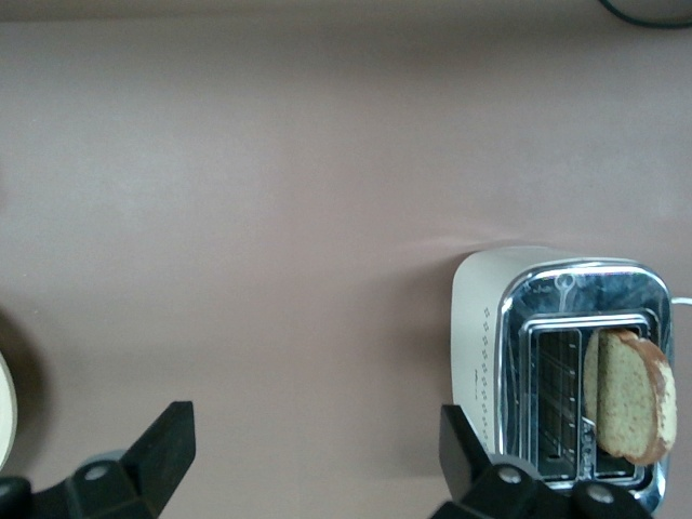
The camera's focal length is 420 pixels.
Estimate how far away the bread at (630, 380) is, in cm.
33.9
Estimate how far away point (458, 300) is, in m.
0.481
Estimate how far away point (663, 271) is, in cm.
53.0
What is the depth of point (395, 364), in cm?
53.8
